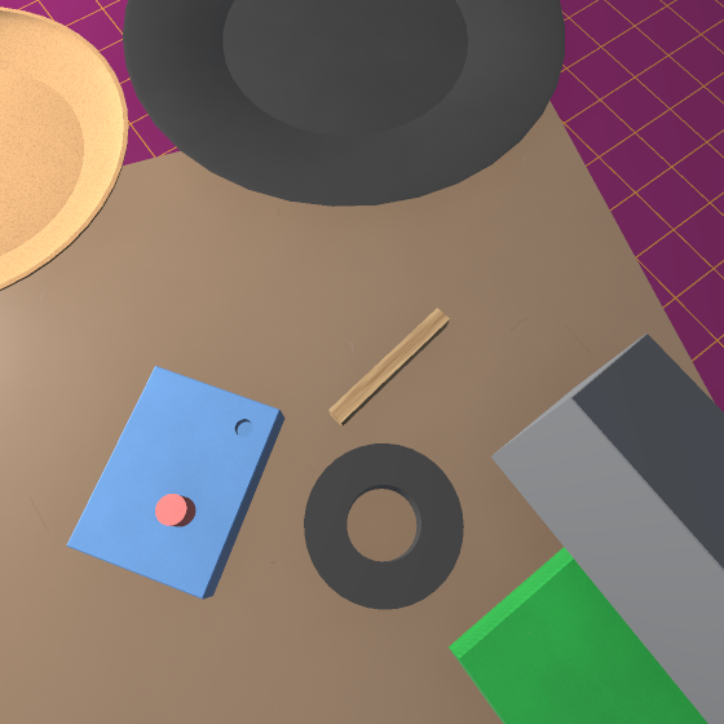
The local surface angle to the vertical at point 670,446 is 60°.
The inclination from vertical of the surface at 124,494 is 90°.
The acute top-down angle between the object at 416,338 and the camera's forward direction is 43°.
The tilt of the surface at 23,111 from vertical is 90°.
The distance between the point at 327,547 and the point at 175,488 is 7 cm.
